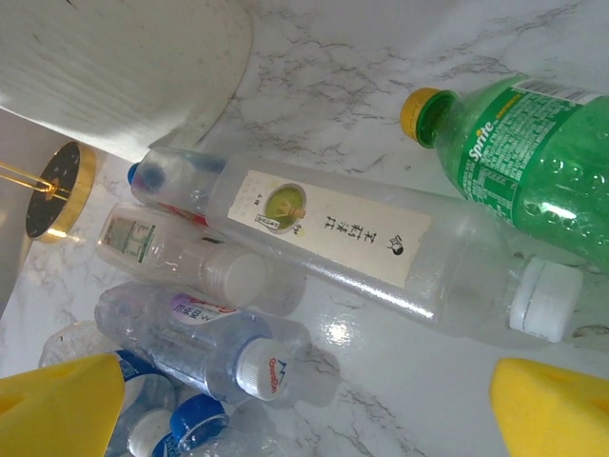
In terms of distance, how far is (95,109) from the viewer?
12.57 inches

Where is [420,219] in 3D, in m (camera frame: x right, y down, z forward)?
(0.049, -0.005, 0.159)

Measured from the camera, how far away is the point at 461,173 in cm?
16.8

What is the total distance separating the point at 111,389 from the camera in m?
0.089

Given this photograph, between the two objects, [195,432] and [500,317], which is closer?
[500,317]

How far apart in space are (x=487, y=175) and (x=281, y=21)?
0.299 m

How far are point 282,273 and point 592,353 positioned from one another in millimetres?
178

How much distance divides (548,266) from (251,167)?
0.544ft

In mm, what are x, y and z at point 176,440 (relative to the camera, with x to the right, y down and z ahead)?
(-76, 124, 221)

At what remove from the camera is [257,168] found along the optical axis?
231 mm

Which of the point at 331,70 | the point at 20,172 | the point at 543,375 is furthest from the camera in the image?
the point at 20,172

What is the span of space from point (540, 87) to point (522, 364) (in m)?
0.121

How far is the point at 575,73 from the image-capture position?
196 mm

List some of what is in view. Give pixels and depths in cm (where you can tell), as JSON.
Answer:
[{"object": "green yellow-capped bottle", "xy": [533, 162], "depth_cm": 13.9}, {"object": "clear white-labelled bottle", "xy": [381, 248]}]

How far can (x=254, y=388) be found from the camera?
0.664 feet

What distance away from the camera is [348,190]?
0.187 m

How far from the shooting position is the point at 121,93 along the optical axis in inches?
12.36

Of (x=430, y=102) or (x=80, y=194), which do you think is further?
(x=80, y=194)
